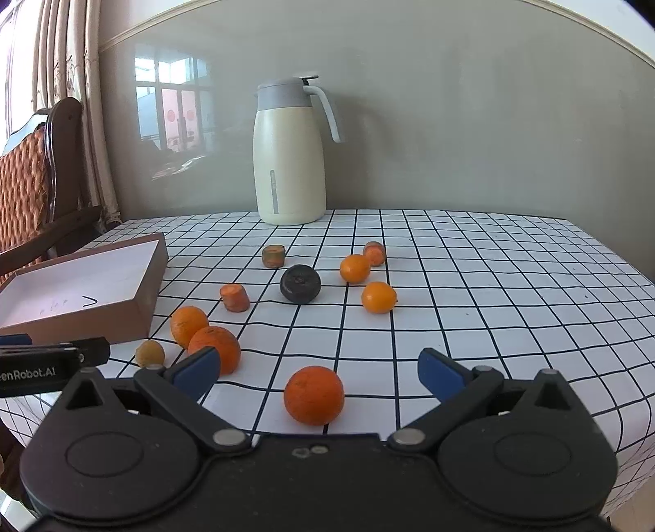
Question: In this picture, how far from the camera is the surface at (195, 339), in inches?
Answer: The depth is 8.6 inches.

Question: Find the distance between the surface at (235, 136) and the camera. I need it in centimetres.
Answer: Around 61.3 centimetres.

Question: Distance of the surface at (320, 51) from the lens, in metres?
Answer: 0.505 metres.

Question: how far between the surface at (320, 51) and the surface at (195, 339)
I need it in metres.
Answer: About 0.597 metres, straight-line.

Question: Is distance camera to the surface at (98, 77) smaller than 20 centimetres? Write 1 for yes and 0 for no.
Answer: 0

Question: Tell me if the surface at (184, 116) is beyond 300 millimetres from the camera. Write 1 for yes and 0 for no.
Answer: 1

